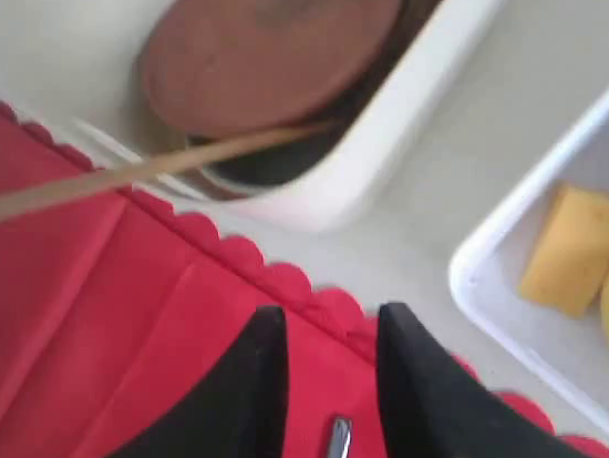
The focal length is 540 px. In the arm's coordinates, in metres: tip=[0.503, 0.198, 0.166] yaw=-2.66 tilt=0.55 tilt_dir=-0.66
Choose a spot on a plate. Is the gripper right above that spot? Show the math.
Plate: pixel (272, 31)
Where the gripper would land: (403, 300)
Offset right in the image ≈ -0.061 m
Offset up in the image ≈ 0.134 m
Image right, in the arm's axes = (cos(yaw), sin(yaw)) = (cos(-2.66), sin(-2.66)) = (-0.886, -0.463)
Image up, in the arm's axes = (-sin(yaw), cos(yaw)) = (0.463, -0.886)
Move = offset right · image right + offset up · image up = -0.061 · (-0.886, -0.463) + 0.134 · (0.463, -0.886) = (0.116, -0.090) m
Goal = tip + move = (0.503, 0.198) + (0.116, -0.090) = (0.619, 0.108) m
Distance to move = √(0.116² + (-0.090)²) = 0.147 m
Lined up (within 0.02 m)? 0.147 ≥ 0.02, so no
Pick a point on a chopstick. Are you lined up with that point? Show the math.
Chopstick: pixel (140, 175)
Where the gripper would land: (403, 300)
Offset right in the image ≈ -0.080 m
Offset up in the image ≈ 0.048 m
Image right, in the arm's axes = (cos(yaw), sin(yaw)) = (cos(-2.66), sin(-2.66)) = (-0.886, -0.463)
Image up, in the arm's axes = (-sin(yaw), cos(yaw)) = (0.463, -0.886)
Move = offset right · image right + offset up · image up = -0.080 · (-0.886, -0.463) + 0.048 · (0.463, -0.886) = (0.093, -0.005) m
Goal = tip + move = (0.503, 0.198) + (0.093, -0.005) = (0.596, 0.193) m
Distance to move = √(0.093² + (-0.005)²) = 0.093 m
Lined up (within 0.02 m)? 0.093 ≥ 0.02, so no
